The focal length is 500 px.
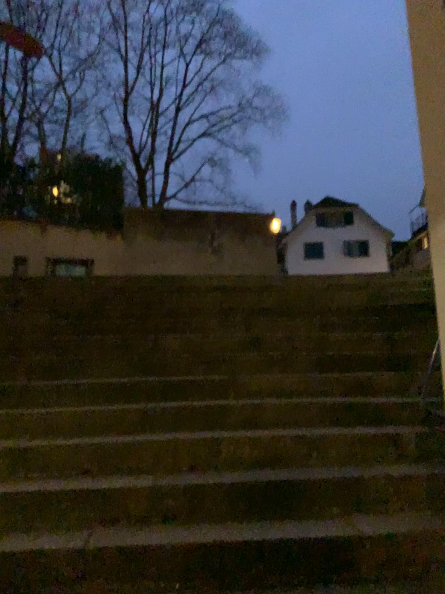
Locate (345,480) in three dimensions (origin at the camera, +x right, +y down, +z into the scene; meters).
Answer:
(0.66, 1.01, 2.66)

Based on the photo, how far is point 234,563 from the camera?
2.19 metres

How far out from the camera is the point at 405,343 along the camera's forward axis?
4.08 metres

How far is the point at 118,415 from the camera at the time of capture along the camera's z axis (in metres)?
3.22

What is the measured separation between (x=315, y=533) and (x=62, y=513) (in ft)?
3.99

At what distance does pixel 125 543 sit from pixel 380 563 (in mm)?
1134

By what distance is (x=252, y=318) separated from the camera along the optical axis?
16.1 ft

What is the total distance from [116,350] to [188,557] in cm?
218

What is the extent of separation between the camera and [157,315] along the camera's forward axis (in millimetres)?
4938

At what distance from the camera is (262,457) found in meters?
2.84

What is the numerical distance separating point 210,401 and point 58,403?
1026 mm

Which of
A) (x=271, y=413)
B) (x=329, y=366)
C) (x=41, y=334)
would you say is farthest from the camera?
(x=41, y=334)

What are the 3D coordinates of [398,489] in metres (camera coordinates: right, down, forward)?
(0.94, 1.05, 2.63)

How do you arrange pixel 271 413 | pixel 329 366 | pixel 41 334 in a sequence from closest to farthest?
1. pixel 271 413
2. pixel 329 366
3. pixel 41 334

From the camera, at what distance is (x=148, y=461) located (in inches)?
110

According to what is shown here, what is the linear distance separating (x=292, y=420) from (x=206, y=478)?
0.82 m

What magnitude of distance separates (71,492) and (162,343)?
187 cm

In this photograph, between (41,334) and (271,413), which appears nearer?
(271,413)

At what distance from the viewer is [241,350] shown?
4223mm

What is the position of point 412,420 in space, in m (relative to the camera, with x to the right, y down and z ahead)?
(1.20, 0.81, 3.12)

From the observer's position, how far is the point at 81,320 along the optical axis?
472 centimetres

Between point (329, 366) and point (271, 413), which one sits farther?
point (329, 366)
